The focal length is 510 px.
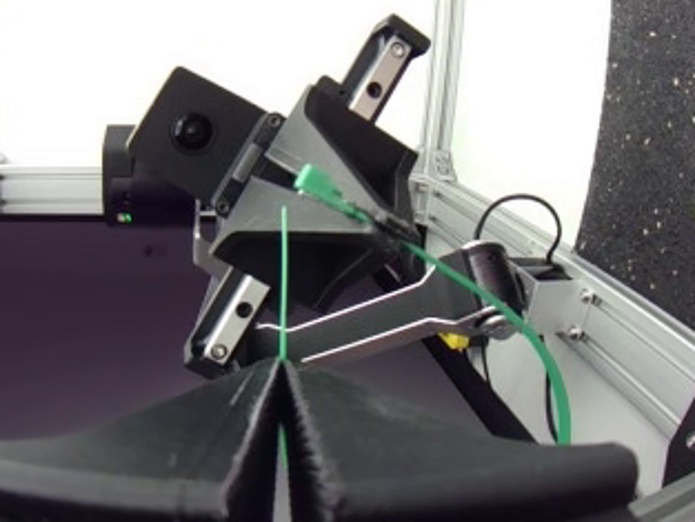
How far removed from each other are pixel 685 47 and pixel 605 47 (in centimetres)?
12.1

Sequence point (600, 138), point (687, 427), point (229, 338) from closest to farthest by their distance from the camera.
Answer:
point (229, 338) → point (687, 427) → point (600, 138)

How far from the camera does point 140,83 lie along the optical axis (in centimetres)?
66.9

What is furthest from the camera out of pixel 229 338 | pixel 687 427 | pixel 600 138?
pixel 600 138

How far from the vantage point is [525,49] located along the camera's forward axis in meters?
0.58

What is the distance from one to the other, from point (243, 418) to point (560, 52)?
58.7cm

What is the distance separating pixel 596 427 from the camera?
0.47 meters

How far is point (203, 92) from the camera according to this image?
0.19 meters

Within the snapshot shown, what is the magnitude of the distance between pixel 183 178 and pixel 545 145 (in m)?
0.49

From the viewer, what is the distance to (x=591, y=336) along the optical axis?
44.7 cm

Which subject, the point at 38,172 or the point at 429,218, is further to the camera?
the point at 429,218

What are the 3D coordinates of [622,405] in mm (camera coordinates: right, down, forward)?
(268, 139, 422)

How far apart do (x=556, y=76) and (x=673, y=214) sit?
0.24m

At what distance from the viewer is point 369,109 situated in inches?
7.63

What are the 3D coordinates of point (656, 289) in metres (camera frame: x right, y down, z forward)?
(0.279, 0.029, 0.393)

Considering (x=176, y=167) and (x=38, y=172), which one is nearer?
(x=176, y=167)

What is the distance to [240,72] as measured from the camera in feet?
2.32

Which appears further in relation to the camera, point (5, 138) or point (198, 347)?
point (5, 138)

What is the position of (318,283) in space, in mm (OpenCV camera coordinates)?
(-10, 8, 183)

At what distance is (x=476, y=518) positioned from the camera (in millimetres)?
40

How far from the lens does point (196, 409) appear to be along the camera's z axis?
68 mm

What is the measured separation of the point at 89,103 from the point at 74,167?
0.10 m

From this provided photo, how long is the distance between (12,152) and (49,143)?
6.8cm
